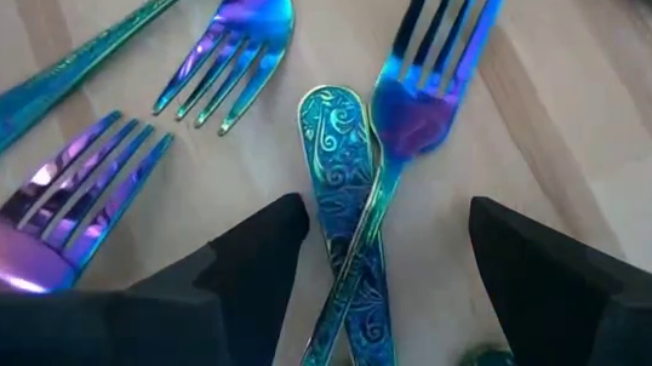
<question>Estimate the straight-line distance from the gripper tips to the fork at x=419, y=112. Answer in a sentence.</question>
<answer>Measured from the fingertips, the fork at x=419, y=112 is 29mm away.</answer>
